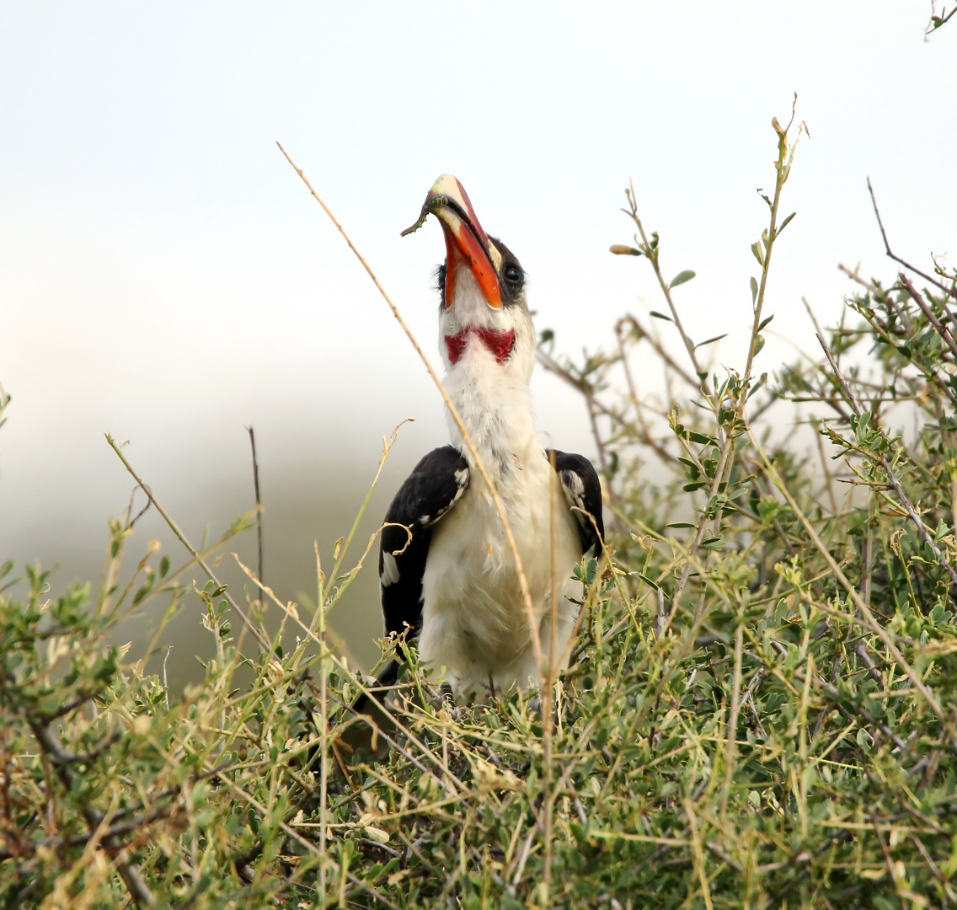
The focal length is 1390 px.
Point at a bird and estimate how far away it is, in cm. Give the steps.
Location: (457, 503)
Opposite edges: (450, 174), (484, 695)
Apparent size = √((484 - 450)² + (695 - 174)²) = 522 px
Actual size ≈ 32.1 cm
Distance = focal length × actual size / apparent size = 1390 × 32.1 / 522 = 85.5 cm
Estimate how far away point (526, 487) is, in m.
0.820
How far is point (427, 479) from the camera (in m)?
0.834
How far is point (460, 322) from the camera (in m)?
0.878
